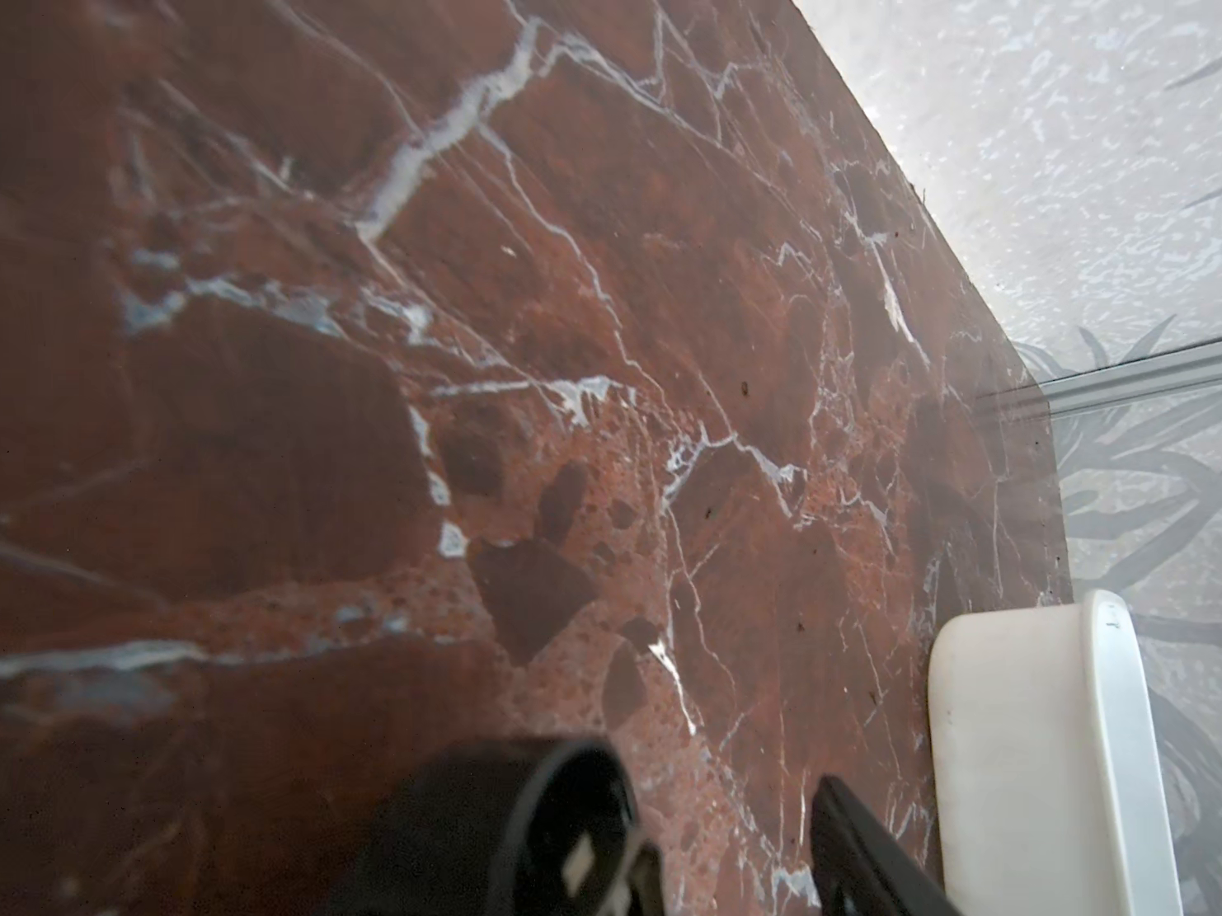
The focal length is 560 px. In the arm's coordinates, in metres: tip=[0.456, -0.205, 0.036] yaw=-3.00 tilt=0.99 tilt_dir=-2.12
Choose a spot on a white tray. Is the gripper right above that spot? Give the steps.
White tray: pixel (1042, 772)
Going straight down, the gripper lands at: (536, 785)
Error right in the image ≈ 0.201 m
Error up in the image ≈ -0.022 m (measured in the arm's xy plane; from this camera angle, the point appears above the landing spot)
Image right, in the arm's axes = (cos(yaw), sin(yaw)) = (cos(-3.00), sin(-3.00)) = (-0.990, -0.141)
Image up, in the arm's axes = (-sin(yaw), cos(yaw)) = (0.141, -0.990)
Move = error right × image right + error up × image up = 0.201 × (-0.990, -0.141) + (-0.022) × (0.141, -0.990) = (-0.202, -0.007) m
New position = tip + move = (0.456, -0.205) + (-0.202, -0.007) = (0.254, -0.212) m
Distance to move = √((-0.202)² + (-0.007)²) = 0.202 m
Lined up (within 0.02 m)? 0.202 ≥ 0.02, so no
